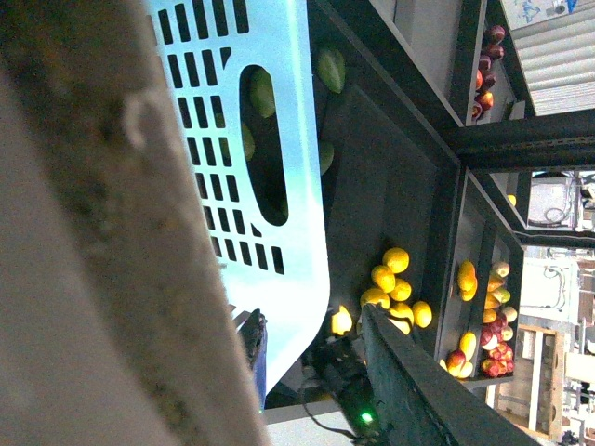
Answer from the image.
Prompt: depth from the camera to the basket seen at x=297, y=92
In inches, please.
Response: Looks like 7.6 in.

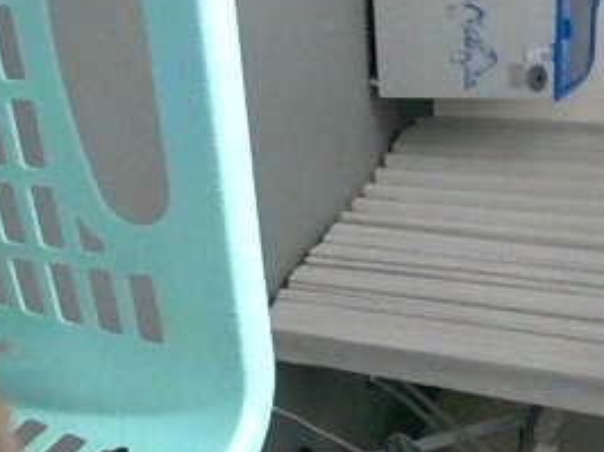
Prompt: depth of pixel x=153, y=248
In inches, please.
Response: Looks like 10.4 in.

